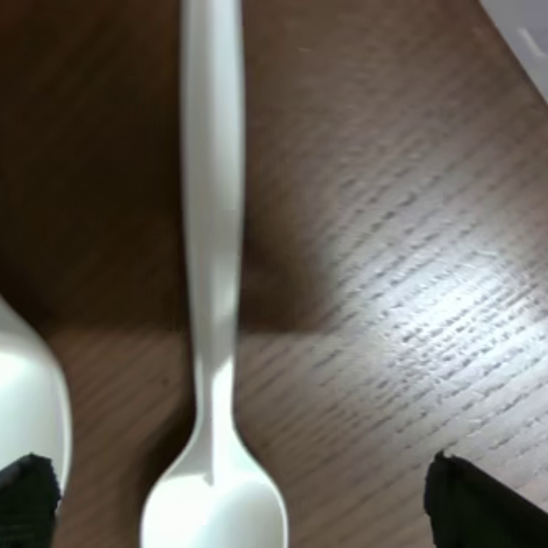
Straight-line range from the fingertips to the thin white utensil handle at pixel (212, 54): 81 millimetres.
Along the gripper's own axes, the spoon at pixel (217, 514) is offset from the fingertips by 4 millimetres left, 35 millimetres down and 24 millimetres forward.
